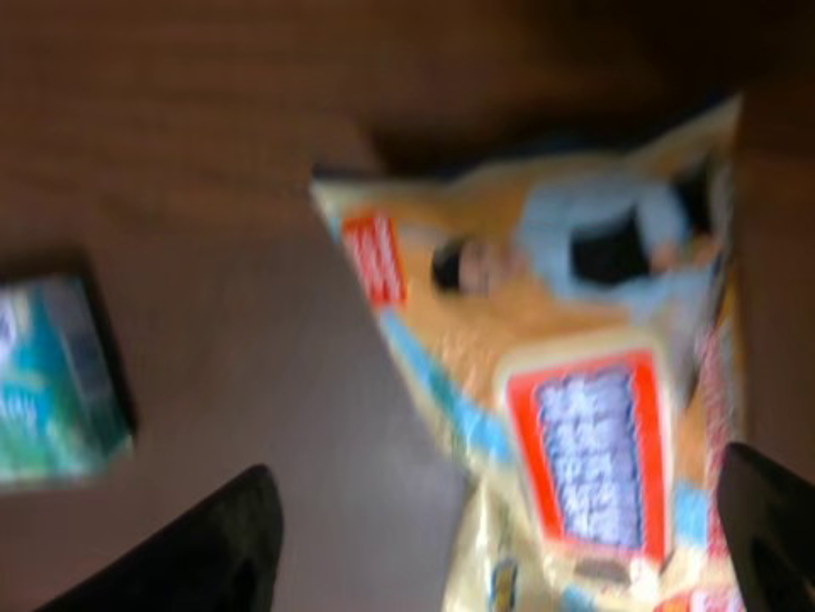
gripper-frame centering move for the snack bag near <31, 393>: left by 17 cm, then down by 4 cm
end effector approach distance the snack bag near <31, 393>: 9 cm
